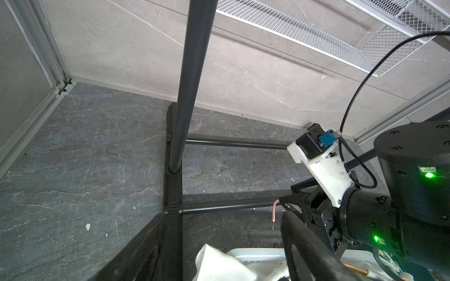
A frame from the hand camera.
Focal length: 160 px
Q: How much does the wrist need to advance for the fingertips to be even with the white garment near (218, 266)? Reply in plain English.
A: That'd be 0.047 m.
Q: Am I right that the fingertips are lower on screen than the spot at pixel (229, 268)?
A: No.
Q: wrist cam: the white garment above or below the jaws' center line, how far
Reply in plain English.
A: Nudge it 0.147 m down.
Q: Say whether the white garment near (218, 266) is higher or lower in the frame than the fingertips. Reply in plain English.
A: The white garment near (218, 266) is lower in the frame.
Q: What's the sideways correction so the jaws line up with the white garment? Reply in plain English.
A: Roughly 0.008 m left.
